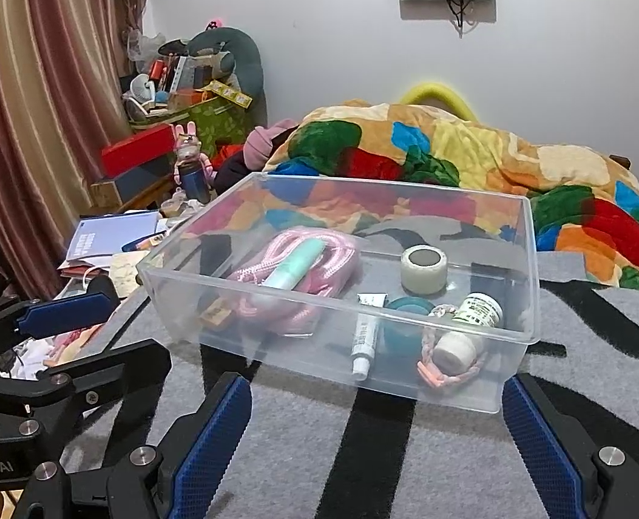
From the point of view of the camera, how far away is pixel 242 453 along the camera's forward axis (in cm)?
19.8

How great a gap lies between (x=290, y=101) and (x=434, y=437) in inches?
74.74

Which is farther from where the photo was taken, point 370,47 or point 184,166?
point 370,47

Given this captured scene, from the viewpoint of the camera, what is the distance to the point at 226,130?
175.4 cm

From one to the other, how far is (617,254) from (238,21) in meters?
1.952

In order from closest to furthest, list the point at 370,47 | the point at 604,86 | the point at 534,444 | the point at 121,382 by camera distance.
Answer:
the point at 534,444, the point at 121,382, the point at 604,86, the point at 370,47

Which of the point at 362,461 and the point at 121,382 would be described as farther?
the point at 362,461

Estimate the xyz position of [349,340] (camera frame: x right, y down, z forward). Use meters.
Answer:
(0.016, 0.044, 0.201)

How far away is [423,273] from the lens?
27.7 centimetres

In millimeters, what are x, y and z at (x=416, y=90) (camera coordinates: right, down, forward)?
(417, -775, 1543)

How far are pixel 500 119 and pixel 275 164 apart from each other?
1.170 m

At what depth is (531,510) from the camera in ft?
0.447

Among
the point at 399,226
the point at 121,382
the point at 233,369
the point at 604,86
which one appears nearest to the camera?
the point at 121,382

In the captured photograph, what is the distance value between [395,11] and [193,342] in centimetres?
165.1

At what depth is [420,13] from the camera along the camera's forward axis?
1339 millimetres

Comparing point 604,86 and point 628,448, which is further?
point 604,86

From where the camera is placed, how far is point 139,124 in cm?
171.9

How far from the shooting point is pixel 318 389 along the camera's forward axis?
0.756 ft

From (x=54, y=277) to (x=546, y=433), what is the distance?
6.387 ft

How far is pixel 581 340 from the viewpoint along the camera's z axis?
0.721 feet

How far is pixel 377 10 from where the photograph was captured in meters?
1.402

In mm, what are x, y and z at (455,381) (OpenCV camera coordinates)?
(73, 67, 187)

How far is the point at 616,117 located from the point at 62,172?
250.1cm
